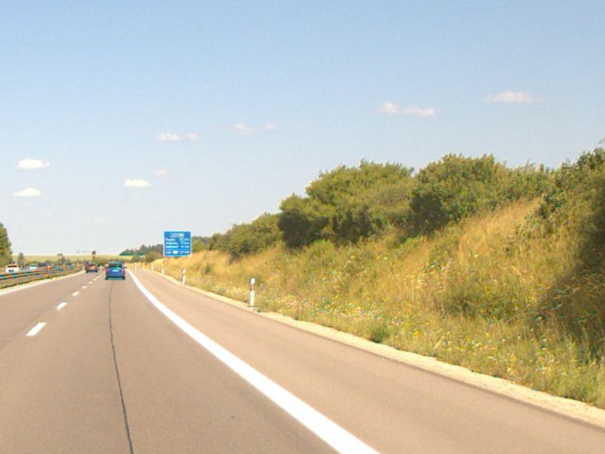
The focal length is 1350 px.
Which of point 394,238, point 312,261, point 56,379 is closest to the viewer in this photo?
point 56,379

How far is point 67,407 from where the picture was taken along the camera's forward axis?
561 inches

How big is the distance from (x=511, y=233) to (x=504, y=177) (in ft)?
67.2

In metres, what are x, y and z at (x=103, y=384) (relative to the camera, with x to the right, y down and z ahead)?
(-2.56, 1.93, 17.19)

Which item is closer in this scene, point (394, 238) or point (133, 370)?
point (133, 370)

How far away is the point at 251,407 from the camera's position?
1474 centimetres

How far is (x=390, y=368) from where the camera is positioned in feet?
68.3

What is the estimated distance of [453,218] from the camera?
4663cm

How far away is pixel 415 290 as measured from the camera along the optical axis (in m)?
37.6

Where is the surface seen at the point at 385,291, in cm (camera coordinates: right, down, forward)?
(248, 186, 4129)

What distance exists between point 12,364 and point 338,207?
48286 millimetres

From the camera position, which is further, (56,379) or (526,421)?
(56,379)

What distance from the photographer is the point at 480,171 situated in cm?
4728

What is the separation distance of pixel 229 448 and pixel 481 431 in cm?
295

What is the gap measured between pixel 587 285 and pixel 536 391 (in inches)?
249

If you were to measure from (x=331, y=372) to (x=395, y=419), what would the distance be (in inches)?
230

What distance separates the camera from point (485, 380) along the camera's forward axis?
19.3 meters

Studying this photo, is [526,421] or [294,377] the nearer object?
[526,421]

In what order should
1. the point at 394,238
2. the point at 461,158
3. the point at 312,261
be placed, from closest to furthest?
the point at 461,158
the point at 394,238
the point at 312,261

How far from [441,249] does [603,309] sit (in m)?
15.8

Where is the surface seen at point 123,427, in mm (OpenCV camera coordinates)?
(-1682, 1806, 12576)

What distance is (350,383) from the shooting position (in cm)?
1807

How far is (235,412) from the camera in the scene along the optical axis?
46.4 feet
